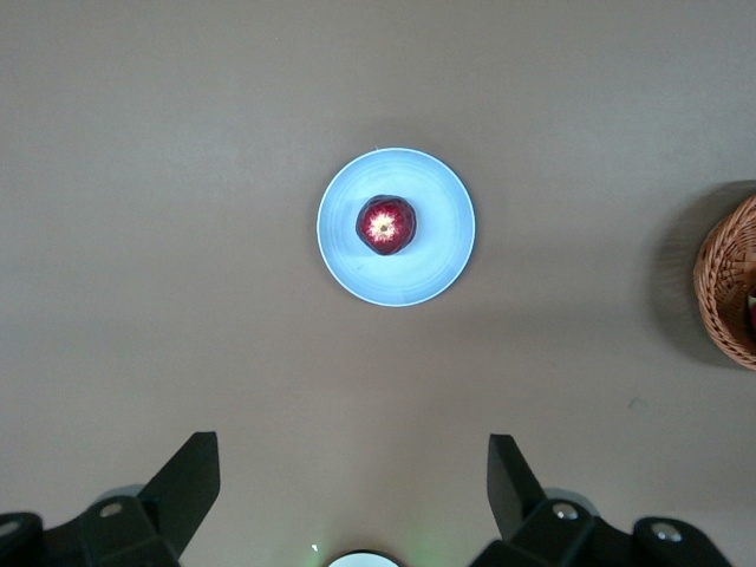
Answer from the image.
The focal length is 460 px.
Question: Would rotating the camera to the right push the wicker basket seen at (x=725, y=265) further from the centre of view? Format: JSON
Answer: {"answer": "no"}

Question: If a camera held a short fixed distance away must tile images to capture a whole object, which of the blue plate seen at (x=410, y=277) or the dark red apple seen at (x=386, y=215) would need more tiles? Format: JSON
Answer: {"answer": "the blue plate"}

